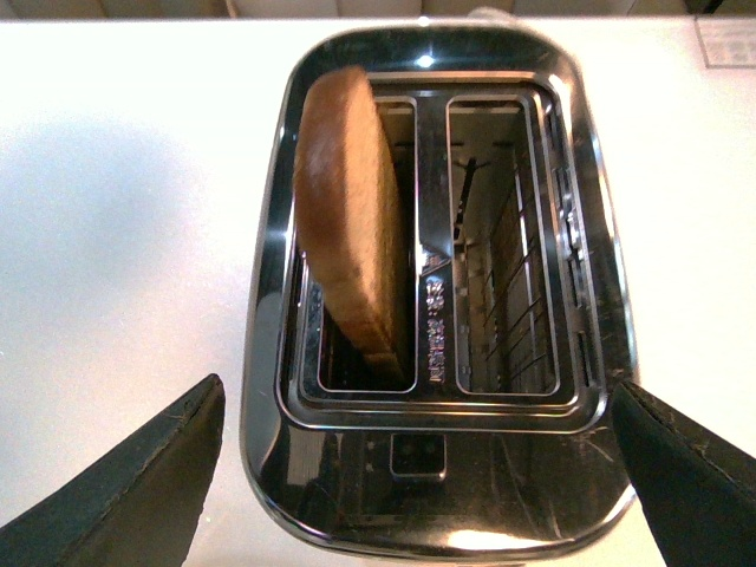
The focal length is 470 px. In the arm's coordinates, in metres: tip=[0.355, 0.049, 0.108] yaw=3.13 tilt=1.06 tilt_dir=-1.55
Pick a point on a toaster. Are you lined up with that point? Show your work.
Toaster: at (481, 460)
Where the gripper would land, going straight down: (408, 461)
Error right in the image ~ 0.026 m
Error up in the image ~ 0.000 m
Image right, in the arm's axes = (cos(yaw), sin(yaw)) = (cos(3.13), sin(3.13)) = (-1.000, 0.012)
Image up, in the arm's axes = (-sin(yaw), cos(yaw)) = (-0.012, -1.000)
Move = error right * image right + error up * image up = 0.026 * (-1.000, 0.012) + 0.000 * (-0.012, -1.000) = (-0.026, 0.000) m
New position = tip + move = (0.355, 0.049) + (-0.026, 0.000) = (0.329, 0.049) m
Distance to move = sqrt((-0.026)**2 + 0.000**2) = 0.026 m
Lined up (within 0.02 m)? 0.026 >= 0.02, so no
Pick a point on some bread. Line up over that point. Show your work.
Bread: at (347, 215)
Where the gripper would land, going straight down: (408, 461)
Error right in the image ~ -0.020 m
Error up in the image ~ 0.072 m
Image right, in the arm's axes = (cos(yaw), sin(yaw)) = (cos(3.13), sin(3.13)) = (-1.000, 0.012)
Image up, in the arm's axes = (-sin(yaw), cos(yaw)) = (-0.012, -1.000)
Move = error right * image right + error up * image up = -0.020 * (-1.000, 0.012) + 0.072 * (-0.012, -1.000) = (0.019, -0.072) m
New position = tip + move = (0.355, 0.049) + (0.019, -0.072) = (0.374, -0.023) m
Distance to move = sqrt(0.019**2 + (-0.072)**2) = 0.074 m
Lined up before moving (within 0.02 m)? 0.074 >= 0.02, so no
